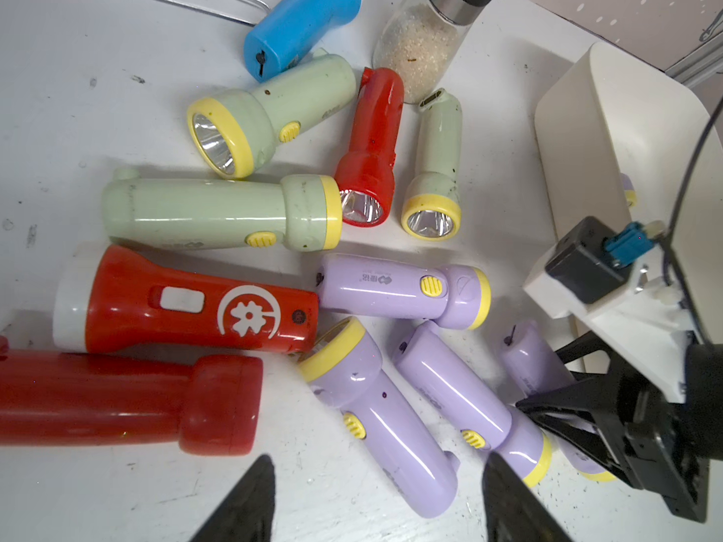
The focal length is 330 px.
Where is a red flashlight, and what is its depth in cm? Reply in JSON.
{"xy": [364, 169], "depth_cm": 22.1}
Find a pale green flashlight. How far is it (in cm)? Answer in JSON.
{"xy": [156, 213], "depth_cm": 16.8}
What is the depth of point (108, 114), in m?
0.201
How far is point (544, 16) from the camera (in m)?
0.469
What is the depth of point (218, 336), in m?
0.170
